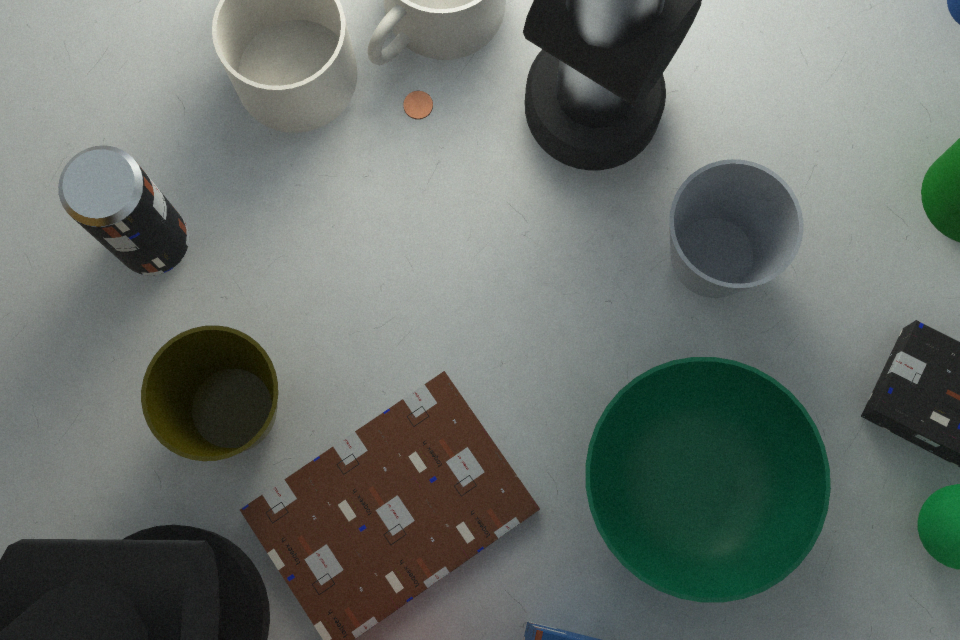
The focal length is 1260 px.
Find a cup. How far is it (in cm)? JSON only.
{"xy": [733, 228], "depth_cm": 90.9}
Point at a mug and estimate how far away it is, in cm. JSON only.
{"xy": [436, 28], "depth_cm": 88.9}
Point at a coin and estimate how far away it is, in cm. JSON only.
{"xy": [418, 105], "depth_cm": 93.1}
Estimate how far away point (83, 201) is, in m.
0.779
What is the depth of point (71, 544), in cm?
69.0
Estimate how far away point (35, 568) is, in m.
0.667
